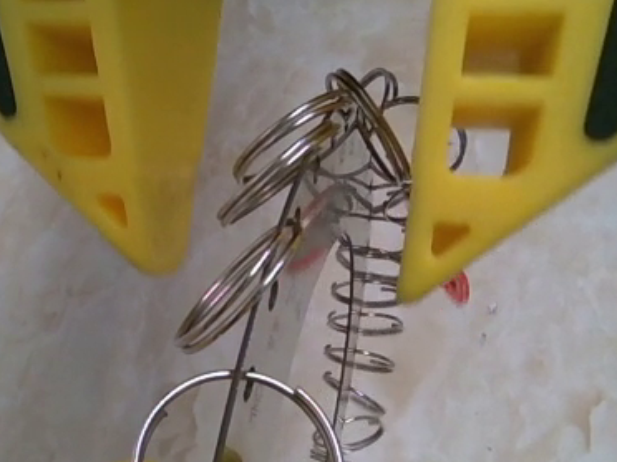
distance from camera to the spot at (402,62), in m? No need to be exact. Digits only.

0.41

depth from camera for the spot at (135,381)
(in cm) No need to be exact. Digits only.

35

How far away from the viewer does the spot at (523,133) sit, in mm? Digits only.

92

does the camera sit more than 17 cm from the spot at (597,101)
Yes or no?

No

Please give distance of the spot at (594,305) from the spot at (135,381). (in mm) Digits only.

233

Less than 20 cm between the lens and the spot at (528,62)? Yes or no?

Yes

